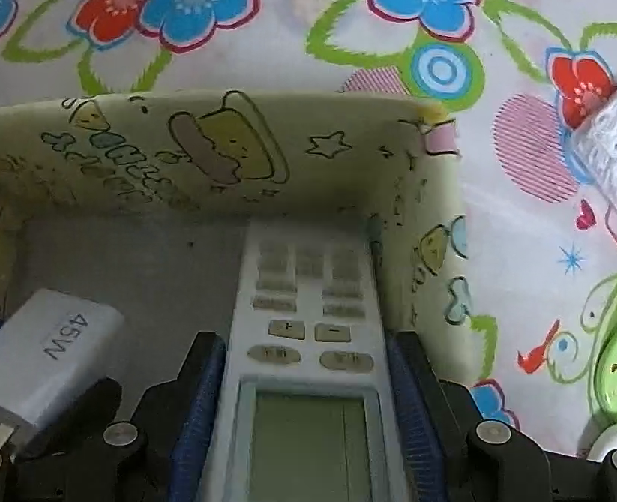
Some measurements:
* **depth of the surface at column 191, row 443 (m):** 0.083
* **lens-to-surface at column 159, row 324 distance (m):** 0.196
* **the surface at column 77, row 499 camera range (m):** 0.059
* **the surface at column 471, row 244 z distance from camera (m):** 0.213
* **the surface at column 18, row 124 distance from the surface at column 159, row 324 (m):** 0.107
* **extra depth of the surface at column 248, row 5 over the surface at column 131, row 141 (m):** 0.106
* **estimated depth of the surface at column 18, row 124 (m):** 0.121
